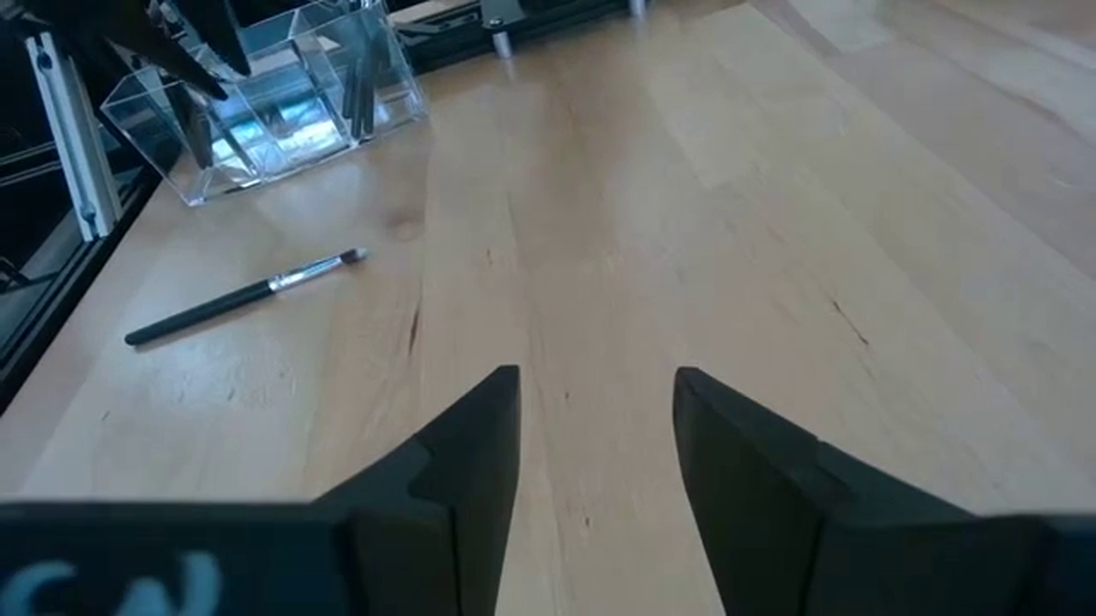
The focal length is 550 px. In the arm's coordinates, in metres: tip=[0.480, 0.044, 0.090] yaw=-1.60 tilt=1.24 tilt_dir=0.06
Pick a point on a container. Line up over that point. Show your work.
Container: pixel (257, 112)
Going straight down, the gripper lands at: (651, 565)
Gap right in the image ~ -0.207 m
Gap up in the image ~ 0.288 m
Image right, in the arm's axes = (cos(yaw), sin(yaw)) = (cos(-1.60), sin(-1.60)) = (-0.029, -1.000)
Image up, in the arm's axes = (-sin(yaw), cos(yaw)) = (1.000, -0.029)
Move = gap right * image right + gap up * image up = -0.207 * (-0.029, -1.000) + 0.288 * (1.000, -0.029) = (0.294, 0.199) m
Goal = tip + move = (0.480, 0.044) + (0.294, 0.199) = (0.774, 0.243) m
Distance to move = sqrt(0.294**2 + 0.199**2) = 0.355 m
Lined up before moving (within 0.02 m)? 0.355 >= 0.02, so no
